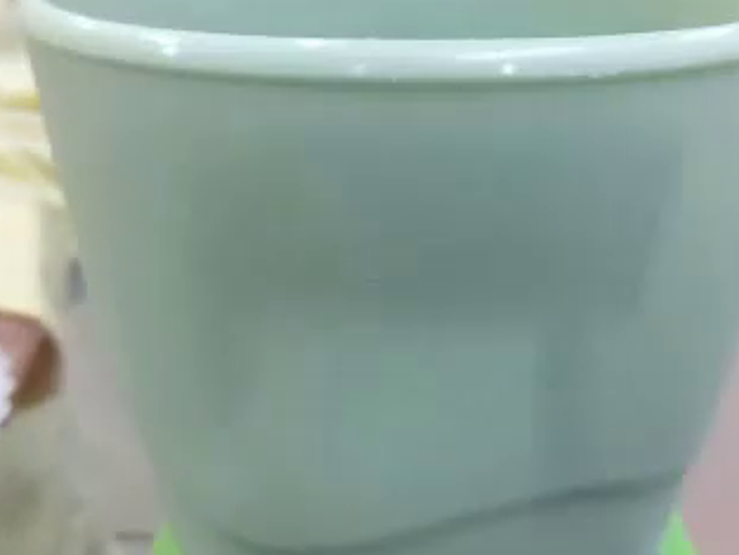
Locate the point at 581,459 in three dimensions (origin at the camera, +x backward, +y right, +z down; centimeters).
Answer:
(-7.6, 1.9, 1.6)

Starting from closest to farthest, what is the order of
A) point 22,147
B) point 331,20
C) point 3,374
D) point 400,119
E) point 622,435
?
point 400,119, point 622,435, point 331,20, point 3,374, point 22,147

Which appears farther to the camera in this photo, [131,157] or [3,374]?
[3,374]

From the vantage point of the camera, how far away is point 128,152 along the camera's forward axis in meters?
0.061

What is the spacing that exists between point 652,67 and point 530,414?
3.0cm

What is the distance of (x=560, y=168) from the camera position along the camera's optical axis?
5.7cm

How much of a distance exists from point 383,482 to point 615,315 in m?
0.025

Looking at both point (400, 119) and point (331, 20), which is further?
point (331, 20)

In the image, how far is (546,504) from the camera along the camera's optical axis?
7.8 centimetres

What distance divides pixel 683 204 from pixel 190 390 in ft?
0.145

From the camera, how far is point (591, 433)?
74 mm

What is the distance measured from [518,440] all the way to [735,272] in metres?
0.024

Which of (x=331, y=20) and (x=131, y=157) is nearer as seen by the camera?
(x=131, y=157)

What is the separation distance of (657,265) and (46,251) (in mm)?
323

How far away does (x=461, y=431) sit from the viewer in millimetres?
70

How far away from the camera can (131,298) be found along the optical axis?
7.2cm

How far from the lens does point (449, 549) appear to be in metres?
0.080

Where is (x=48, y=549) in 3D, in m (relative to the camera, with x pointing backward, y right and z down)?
(-0.460, -0.184, 0.158)

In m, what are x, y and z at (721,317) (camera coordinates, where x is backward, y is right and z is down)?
(-0.075, 0.032, 0.004)

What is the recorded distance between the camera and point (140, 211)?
0.064 meters

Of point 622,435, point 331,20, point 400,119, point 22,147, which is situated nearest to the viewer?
point 400,119

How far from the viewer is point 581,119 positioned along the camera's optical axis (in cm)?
5.5
